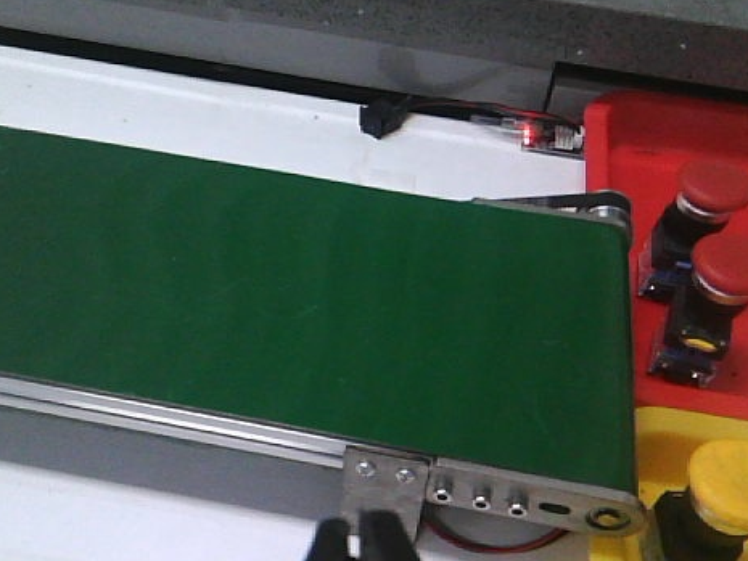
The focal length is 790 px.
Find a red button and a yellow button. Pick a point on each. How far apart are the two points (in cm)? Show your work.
Red button: at (718, 187), depth ≈ 39.4 cm
Yellow button: at (743, 486), depth ≈ 28.6 cm
Difference across the image ≈ 13.8 cm
Depth difference = 39.4 - 28.6 = 10.8 cm
Straight-line distance = sqrt(difference across the image^2 + depth difference^2) = sqrt(13.8^2 + 10.8^2) = 17.5 cm
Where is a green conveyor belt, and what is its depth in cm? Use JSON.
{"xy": [361, 315], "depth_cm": 34.3}
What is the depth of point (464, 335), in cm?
33.8
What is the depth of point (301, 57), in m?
0.548
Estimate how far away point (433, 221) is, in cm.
38.2
